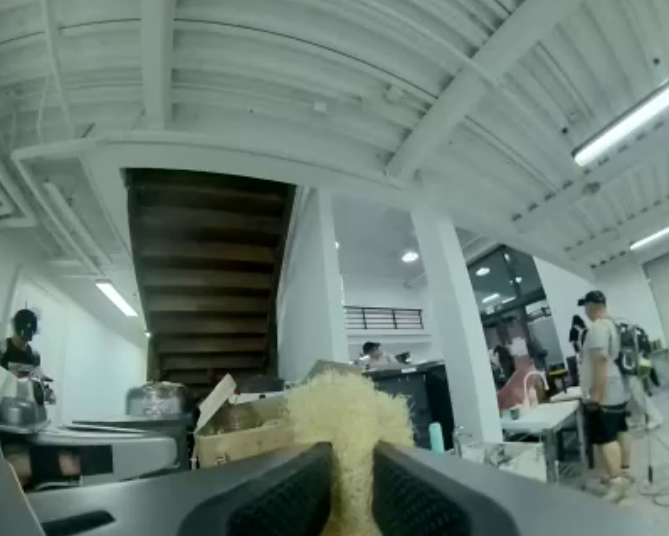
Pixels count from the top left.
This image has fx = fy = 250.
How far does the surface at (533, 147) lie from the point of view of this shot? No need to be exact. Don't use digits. Six feet
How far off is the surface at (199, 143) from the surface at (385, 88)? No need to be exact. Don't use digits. Four feet
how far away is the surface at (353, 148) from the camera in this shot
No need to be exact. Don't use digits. Six feet
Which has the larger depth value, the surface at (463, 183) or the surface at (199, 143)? The surface at (463, 183)
